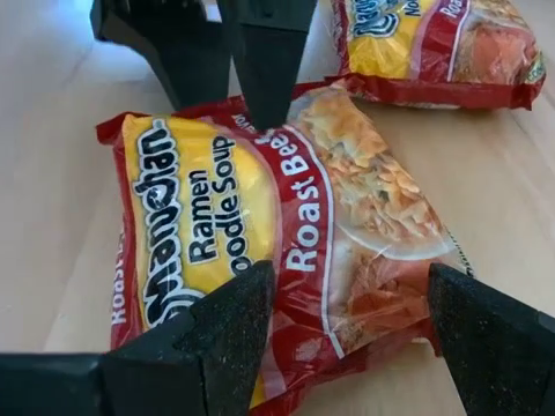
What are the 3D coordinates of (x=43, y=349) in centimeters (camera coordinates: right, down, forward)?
(-8.3, 5.0, 14.0)

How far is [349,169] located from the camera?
0.448ft

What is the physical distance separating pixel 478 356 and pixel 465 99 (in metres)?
0.17

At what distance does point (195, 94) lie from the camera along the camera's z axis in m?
0.18

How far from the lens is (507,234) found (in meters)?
0.17

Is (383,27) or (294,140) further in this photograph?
(383,27)

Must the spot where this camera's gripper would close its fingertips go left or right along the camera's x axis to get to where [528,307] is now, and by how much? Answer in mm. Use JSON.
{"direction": "right", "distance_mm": 30}

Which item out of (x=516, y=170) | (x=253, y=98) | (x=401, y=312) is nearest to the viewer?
(x=401, y=312)

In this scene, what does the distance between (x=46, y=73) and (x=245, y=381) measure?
0.795ft

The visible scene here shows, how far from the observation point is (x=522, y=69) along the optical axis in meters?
0.19

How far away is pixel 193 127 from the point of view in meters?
0.15

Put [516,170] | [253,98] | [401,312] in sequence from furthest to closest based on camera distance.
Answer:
[516,170]
[253,98]
[401,312]

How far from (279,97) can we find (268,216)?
0.05 metres

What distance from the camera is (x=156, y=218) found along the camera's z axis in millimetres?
129

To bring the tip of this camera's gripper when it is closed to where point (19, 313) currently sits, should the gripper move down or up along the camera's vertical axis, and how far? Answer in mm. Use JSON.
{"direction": "down", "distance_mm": 20}

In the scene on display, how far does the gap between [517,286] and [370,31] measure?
0.491 feet

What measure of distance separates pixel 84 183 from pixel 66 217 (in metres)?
0.02

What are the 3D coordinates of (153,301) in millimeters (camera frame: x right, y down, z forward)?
(-37, 28, 116)

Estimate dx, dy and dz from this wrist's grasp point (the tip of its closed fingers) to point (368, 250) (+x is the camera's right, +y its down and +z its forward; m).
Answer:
(0.009, -0.007, 0.011)

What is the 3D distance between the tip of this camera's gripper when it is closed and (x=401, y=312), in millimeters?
23

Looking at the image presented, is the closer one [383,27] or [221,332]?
[221,332]

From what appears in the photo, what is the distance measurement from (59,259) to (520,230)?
0.21 m

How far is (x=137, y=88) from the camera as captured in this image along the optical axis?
0.764 feet

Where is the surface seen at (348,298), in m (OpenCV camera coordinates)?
(0.022, 0.028, 0.115)

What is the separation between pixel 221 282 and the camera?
0.378 ft

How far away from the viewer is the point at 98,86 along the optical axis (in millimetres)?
235

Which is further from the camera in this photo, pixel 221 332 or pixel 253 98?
pixel 253 98
